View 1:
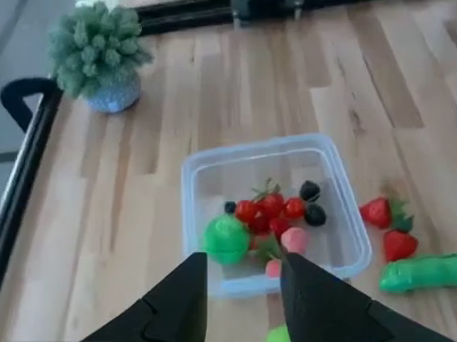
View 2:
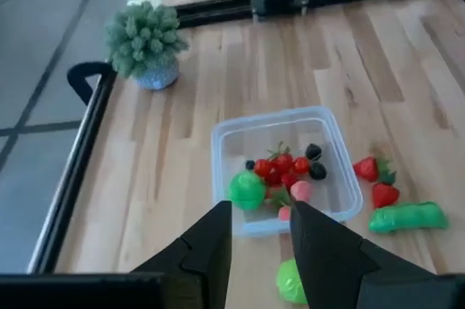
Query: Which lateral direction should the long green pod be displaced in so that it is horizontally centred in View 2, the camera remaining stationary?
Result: Left
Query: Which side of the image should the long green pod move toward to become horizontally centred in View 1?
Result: Left
